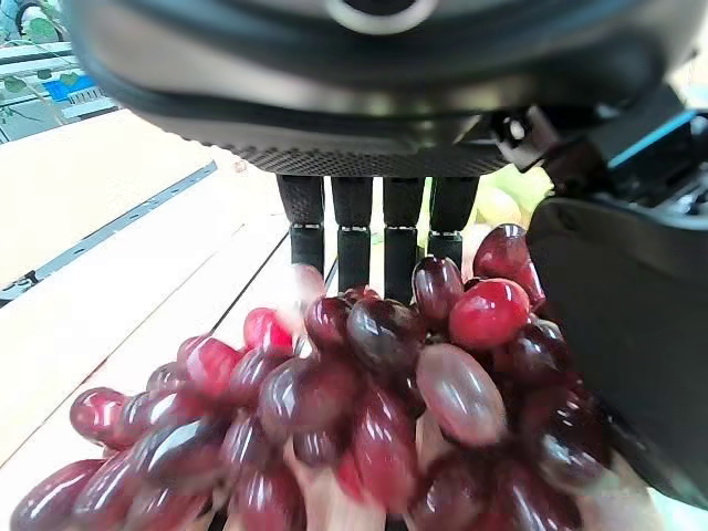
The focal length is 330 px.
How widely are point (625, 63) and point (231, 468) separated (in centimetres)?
11.0

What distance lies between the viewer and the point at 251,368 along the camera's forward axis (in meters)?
0.09

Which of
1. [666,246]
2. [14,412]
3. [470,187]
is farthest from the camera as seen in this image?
[14,412]

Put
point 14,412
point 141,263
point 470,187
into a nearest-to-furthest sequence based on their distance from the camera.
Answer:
1. point 470,187
2. point 14,412
3. point 141,263

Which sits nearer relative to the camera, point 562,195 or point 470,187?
point 562,195

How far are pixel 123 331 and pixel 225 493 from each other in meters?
0.21

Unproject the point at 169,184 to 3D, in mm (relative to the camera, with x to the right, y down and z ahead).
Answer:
(-186, -83, 308)

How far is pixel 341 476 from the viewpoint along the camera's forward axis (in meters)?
0.08

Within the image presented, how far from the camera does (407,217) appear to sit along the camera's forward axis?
13.2cm

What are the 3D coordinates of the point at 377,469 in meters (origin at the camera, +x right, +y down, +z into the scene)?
(0.001, 0.047, 0.082)

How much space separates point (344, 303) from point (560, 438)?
0.06m

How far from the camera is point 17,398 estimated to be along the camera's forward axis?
0.579 feet

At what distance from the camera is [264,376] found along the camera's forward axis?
0.09 meters

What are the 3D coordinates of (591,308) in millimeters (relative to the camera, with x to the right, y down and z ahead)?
(41, 6, 64)

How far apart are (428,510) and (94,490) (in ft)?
0.26

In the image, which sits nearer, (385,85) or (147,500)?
(385,85)

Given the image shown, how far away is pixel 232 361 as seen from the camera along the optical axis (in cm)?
10.1

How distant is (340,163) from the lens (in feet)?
0.26

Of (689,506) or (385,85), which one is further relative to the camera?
(689,506)

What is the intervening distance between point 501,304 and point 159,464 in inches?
3.74

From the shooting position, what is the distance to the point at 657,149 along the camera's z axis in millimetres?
50

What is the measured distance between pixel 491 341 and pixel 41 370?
247 mm

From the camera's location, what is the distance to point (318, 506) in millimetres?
82
